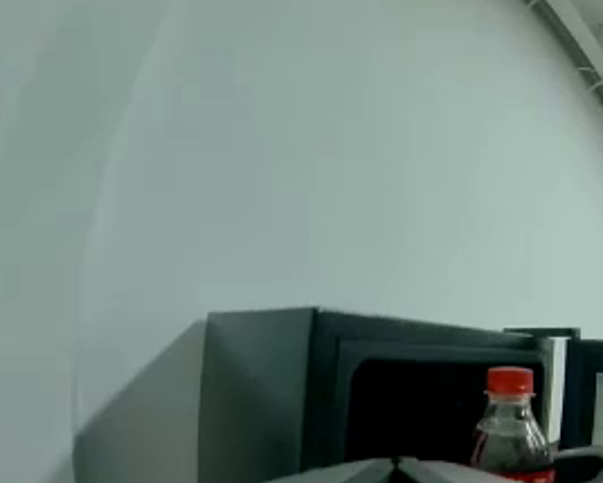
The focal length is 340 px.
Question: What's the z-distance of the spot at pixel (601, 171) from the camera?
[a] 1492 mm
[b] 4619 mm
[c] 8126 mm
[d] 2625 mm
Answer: [a] 1492 mm

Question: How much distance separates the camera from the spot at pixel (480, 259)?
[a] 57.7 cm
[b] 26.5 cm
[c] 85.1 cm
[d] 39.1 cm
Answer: [c] 85.1 cm

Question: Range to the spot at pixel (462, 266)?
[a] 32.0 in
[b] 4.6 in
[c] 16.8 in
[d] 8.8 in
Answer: [a] 32.0 in

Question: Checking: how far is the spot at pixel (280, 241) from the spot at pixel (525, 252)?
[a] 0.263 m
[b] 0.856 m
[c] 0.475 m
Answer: [b] 0.856 m

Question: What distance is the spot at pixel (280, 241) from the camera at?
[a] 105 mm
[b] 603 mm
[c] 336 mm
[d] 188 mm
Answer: [b] 603 mm

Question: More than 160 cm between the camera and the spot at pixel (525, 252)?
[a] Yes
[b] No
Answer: [b] No

